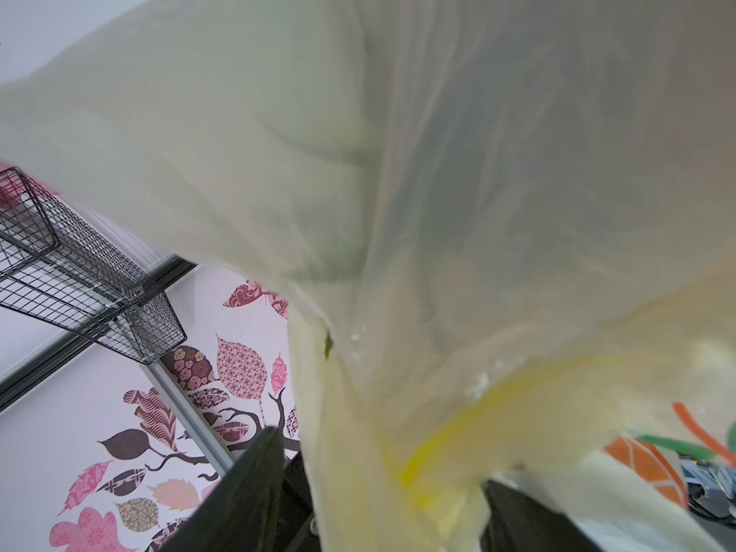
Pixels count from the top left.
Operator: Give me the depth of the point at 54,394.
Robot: 64 cm
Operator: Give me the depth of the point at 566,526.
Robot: 6 cm
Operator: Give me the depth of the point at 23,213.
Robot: 45 cm
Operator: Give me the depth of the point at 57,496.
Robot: 59 cm
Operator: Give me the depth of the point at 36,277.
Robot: 51 cm
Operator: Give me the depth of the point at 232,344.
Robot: 71 cm
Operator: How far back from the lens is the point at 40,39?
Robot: 36 cm
